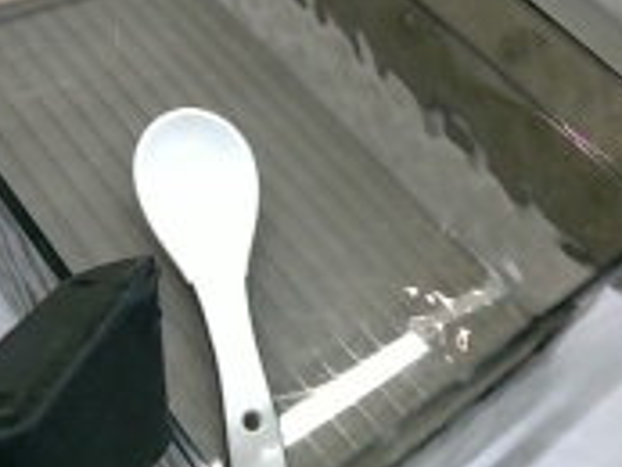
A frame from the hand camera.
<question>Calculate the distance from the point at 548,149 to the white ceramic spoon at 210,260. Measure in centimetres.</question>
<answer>11.6 cm</answer>
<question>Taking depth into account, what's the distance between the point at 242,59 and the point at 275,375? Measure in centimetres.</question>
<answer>15.3 cm</answer>
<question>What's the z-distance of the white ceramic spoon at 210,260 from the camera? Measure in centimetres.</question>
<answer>26.0 cm</answer>
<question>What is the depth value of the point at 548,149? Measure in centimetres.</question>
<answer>24.7 cm</answer>
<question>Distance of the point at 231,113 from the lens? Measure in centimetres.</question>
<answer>32.4 cm</answer>
